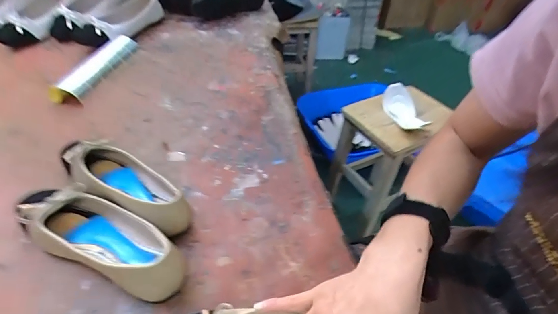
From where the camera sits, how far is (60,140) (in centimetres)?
51.0

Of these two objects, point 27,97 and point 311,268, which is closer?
point 311,268

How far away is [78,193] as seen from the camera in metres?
0.394

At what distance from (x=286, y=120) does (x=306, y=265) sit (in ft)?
0.979

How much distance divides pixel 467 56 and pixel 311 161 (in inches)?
87.68

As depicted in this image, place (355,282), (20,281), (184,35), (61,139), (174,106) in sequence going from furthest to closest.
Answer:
(184,35)
(174,106)
(61,139)
(20,281)
(355,282)

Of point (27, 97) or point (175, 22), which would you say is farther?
point (175, 22)

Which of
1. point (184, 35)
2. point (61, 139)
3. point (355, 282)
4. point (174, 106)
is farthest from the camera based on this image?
point (184, 35)

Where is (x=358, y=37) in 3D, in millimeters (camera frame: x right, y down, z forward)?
(529, -795, 2025)

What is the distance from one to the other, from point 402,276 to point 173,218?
0.266 metres

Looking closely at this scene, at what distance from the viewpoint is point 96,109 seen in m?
0.576

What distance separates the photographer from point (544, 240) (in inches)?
9.63

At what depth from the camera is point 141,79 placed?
2.193 feet

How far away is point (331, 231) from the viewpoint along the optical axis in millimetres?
421

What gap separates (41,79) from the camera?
2.241 ft

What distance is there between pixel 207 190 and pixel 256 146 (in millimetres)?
123

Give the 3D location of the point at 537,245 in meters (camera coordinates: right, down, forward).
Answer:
(0.216, 0.073, 0.254)

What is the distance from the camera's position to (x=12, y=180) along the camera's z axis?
46.0cm

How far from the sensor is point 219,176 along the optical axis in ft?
1.589

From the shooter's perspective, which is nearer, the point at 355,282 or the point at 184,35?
the point at 355,282

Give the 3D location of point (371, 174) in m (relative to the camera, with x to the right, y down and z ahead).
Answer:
(0.377, 0.071, 1.239)

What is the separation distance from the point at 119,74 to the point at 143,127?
20.4 cm

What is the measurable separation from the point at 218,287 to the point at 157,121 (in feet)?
1.130
